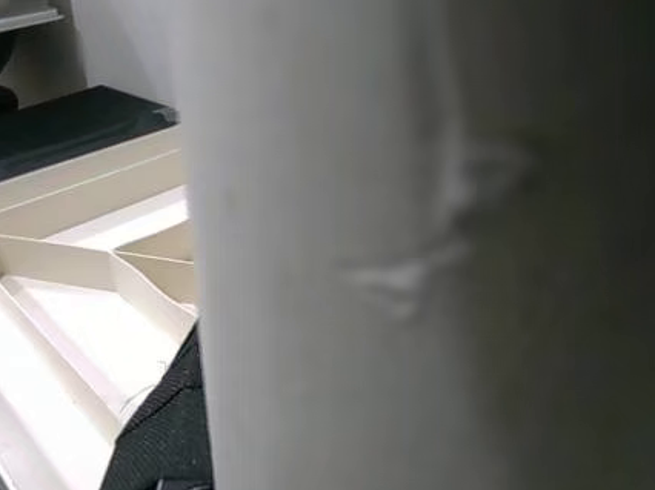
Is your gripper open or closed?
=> Can't tell from this view
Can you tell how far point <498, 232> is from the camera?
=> 44 millimetres
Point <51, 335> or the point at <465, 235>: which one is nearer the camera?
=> the point at <465, 235>
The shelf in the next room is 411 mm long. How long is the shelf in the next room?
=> The shelf in the next room is 411 mm long.
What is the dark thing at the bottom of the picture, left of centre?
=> Black textured fabric
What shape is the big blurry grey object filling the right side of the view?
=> It looks like a broad, upright, rounded column.
